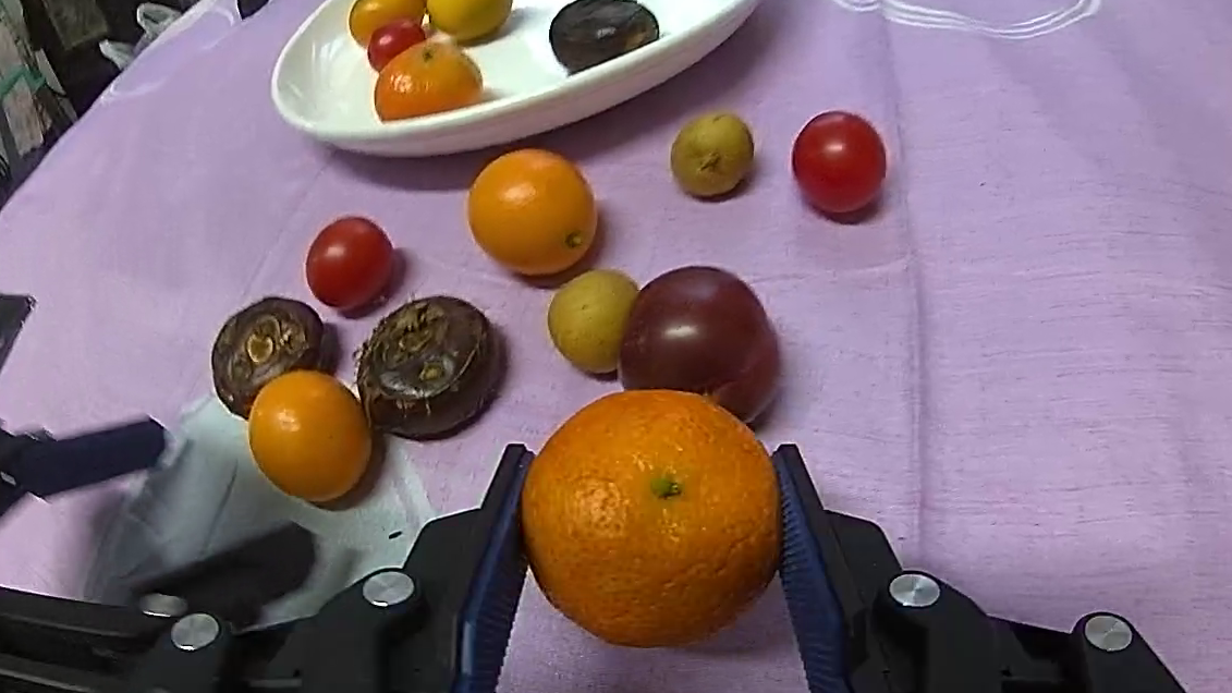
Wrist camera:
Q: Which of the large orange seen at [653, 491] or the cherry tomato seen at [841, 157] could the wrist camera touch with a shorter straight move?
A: the large orange
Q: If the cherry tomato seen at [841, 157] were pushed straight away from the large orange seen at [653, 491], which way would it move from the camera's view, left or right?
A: right
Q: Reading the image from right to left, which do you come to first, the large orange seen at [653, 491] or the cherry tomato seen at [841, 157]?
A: the cherry tomato
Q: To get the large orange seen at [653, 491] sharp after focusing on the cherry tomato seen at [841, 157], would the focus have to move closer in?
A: yes
